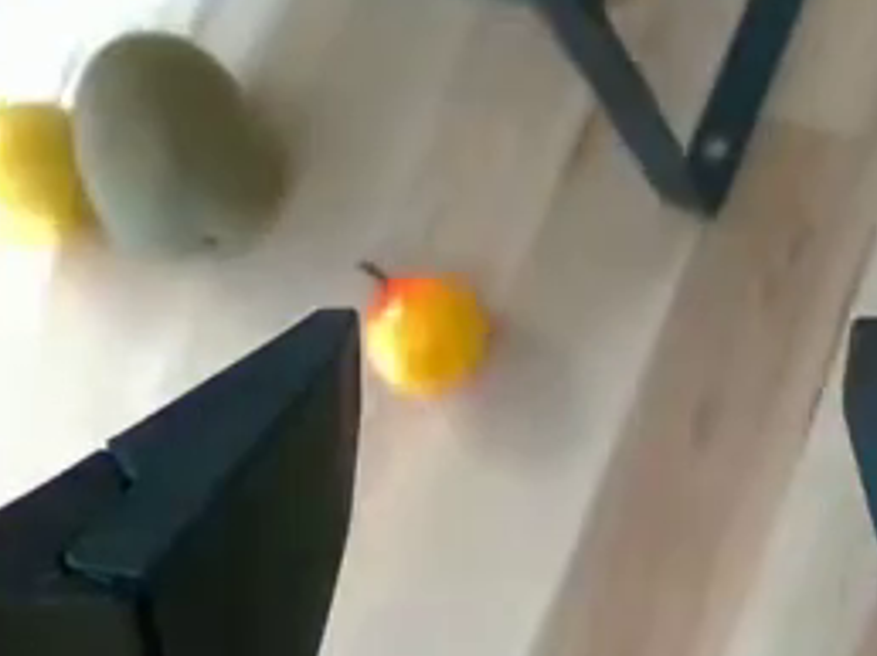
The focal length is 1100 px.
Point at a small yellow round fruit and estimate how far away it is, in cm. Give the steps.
Pixel: (28, 168)
Edge pixels: (10, 103), (39, 243)
Size in the image = sqrt((39 - 10)^2 + (243 - 103)^2) = 143 px
True size: about 4.3 cm
Depth = focal length * true size / size in the image = 1100 * 4.3 / 143 = 33.1 cm
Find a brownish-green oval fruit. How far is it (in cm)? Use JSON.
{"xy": [175, 141], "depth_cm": 30.3}
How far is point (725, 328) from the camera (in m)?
0.286
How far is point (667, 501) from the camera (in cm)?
27.5
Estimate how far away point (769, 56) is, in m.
0.306
